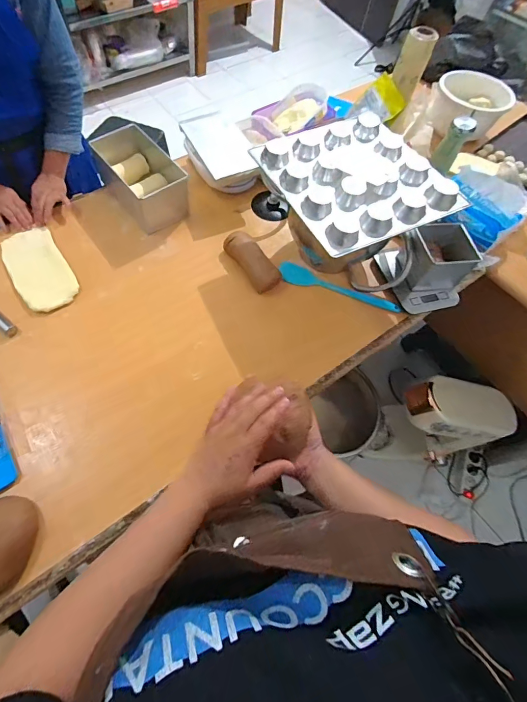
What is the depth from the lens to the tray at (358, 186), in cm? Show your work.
Opposite edges: (251, 150), (466, 205)
Real size parallel to the image plane ~ 42.2 cm
Size in the image = sqrt((466 - 251)**2 + (205 - 150)**2) = 222 px
Focal length ~ 380 px
Depth = focal length * real size / size in the image = 380 * 42.2 / 222 = 72.2 cm
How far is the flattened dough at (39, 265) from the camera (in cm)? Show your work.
Opposite edges: (18, 232), (58, 309)
Real size parallel to the image plane ~ 19.1 cm
Size in the image = sqrt((58 - 18)**2 + (309 - 232)**2) = 87 px
Depth = focal length * real size / size in the image = 380 * 19.1 / 87 = 83.4 cm
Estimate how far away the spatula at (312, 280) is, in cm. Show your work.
Opposite edges: (278, 269), (397, 305)
Real size parallel to the image plane ~ 27.5 cm
Size in the image = sqrt((397 - 278)**2 + (305 - 269)**2) = 124 px
Depth = focal length * real size / size in the image = 380 * 27.5 / 124 = 84.3 cm
